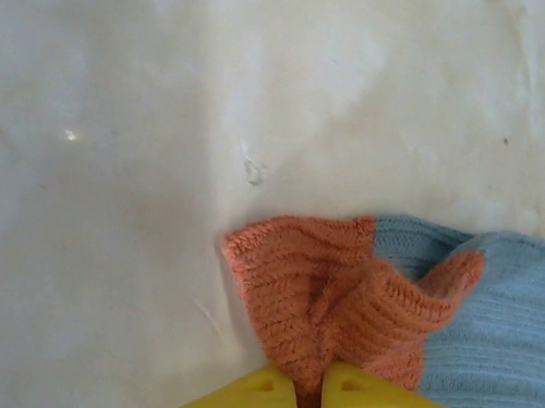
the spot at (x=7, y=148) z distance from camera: 7.4cm
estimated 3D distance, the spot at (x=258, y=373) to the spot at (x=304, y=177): 4.3cm
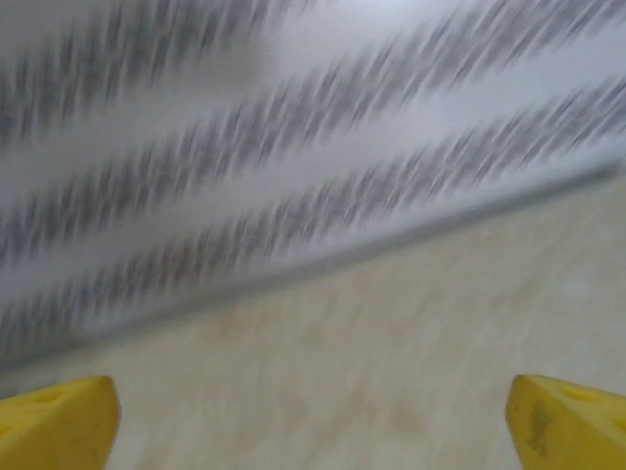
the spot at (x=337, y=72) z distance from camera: 44.1cm
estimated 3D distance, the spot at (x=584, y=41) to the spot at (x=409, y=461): 45.3cm
